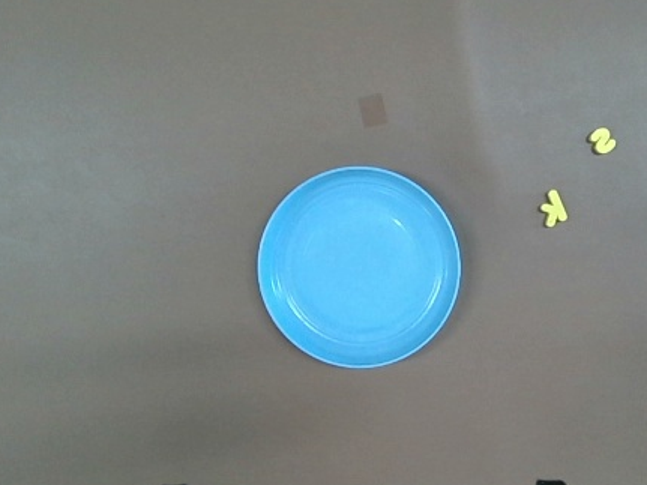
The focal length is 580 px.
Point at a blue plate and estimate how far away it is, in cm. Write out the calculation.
Location: (359, 256)
Edges: (258, 267), (460, 267)
Size in pixels = 460 - 258 = 202 px
True size ≈ 19.7 cm
Distance = focal length · true size / size in pixels = 580 · 19.7 / 202 = 56.6 cm
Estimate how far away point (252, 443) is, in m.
0.610
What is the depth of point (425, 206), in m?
0.572
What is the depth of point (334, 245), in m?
0.585
